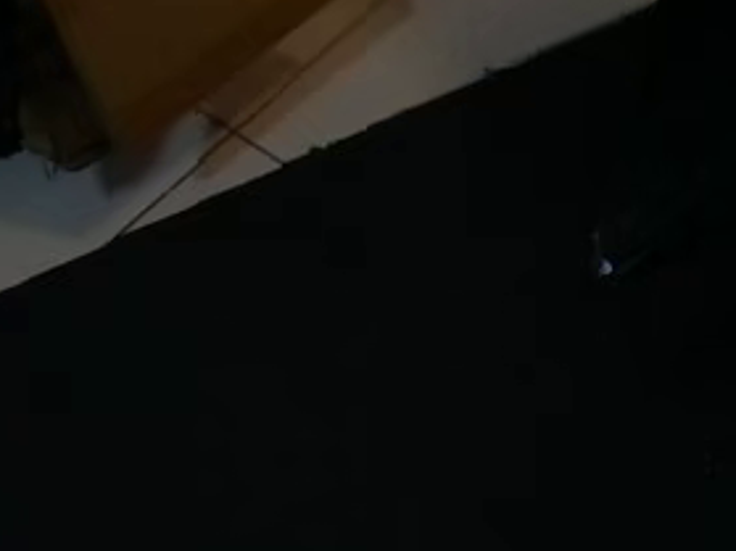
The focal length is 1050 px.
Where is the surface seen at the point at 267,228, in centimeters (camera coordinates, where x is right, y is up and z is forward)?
(-7.1, 3.3, 73.9)

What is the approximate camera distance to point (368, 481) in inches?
24.49

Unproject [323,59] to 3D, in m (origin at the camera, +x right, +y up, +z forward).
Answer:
(-0.037, 0.166, 0.838)

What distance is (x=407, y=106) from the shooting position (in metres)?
0.81

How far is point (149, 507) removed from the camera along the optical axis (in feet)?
1.99

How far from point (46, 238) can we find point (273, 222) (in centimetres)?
16.1

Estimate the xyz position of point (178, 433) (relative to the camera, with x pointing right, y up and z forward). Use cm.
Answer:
(-11.8, -9.8, 63.6)

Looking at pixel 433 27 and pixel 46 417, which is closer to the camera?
pixel 46 417

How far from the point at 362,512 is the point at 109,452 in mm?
160

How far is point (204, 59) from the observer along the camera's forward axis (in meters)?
0.70

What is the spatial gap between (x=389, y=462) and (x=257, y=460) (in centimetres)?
7.9

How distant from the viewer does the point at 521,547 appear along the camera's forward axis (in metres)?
0.60

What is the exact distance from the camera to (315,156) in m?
0.78

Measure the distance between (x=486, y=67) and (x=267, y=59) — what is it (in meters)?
0.17

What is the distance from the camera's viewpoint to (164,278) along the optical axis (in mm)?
709

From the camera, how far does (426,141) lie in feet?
2.60

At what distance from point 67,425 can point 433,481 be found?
0.753 feet

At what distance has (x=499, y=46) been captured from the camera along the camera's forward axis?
86.1cm

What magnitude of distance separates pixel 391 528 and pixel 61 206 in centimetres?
33.6
